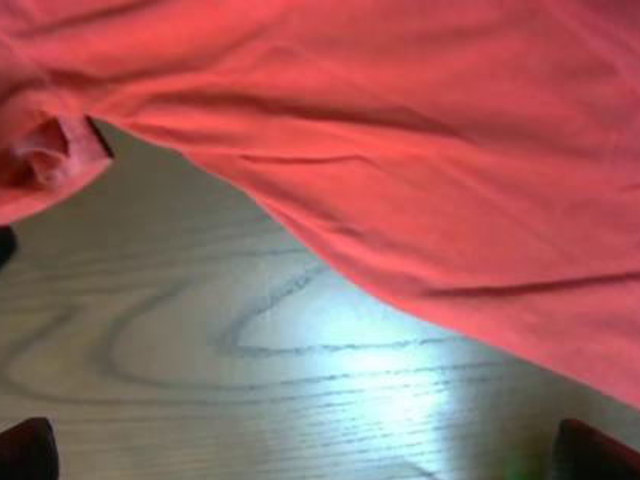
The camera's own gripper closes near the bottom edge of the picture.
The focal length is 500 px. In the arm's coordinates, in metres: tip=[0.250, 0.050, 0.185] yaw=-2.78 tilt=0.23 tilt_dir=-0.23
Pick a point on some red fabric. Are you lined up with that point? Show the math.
Red fabric: at (523, 156)
Going straight down, the gripper lands at: (372, 235)
Gap right in the image ≈ 0.075 m
Gap up in the image ≈ 0.044 m
Image right, in the arm's axes = (cos(yaw), sin(yaw)) = (cos(-2.78), sin(-2.78)) = (-0.935, -0.354)
Image up, in the arm's axes = (-sin(yaw), cos(yaw)) = (0.354, -0.935)
Move = gap right × image right + gap up × image up = 0.075 × (-0.935, -0.354) + 0.044 × (0.354, -0.935) = (-0.055, -0.068) m
Target = tip + move = (0.250, 0.050) + (-0.055, -0.068) = (0.195, -0.018) m
Distance to move = √((-0.055)² + (-0.068)²) = 0.087 m
Lined up (within 0.02 m)? 0.087 ≥ 0.02, so no
